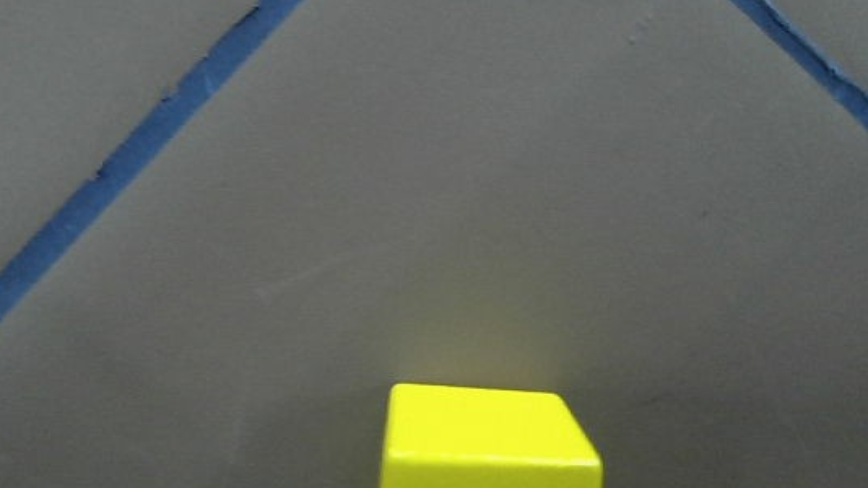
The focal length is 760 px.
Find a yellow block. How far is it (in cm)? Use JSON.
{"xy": [483, 464], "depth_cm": 16.9}
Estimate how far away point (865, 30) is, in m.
0.22
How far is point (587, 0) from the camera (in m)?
0.22
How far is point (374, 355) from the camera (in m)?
0.22
